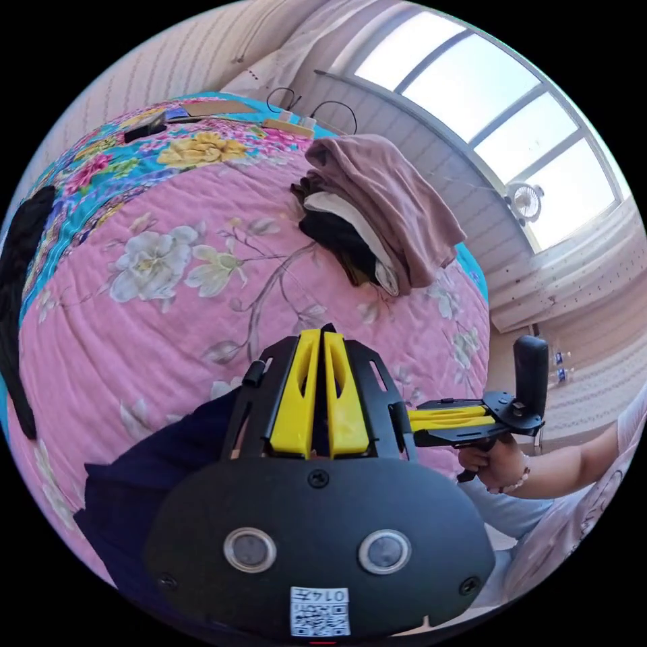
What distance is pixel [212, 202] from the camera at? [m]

Around 0.235 meters.

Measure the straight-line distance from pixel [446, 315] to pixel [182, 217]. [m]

Around 0.566 meters.

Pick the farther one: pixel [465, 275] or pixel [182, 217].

Pixel [465, 275].

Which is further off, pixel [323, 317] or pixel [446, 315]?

Pixel [446, 315].

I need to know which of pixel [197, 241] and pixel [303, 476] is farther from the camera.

Pixel [197, 241].

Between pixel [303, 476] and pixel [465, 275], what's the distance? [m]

Around 0.790 meters.

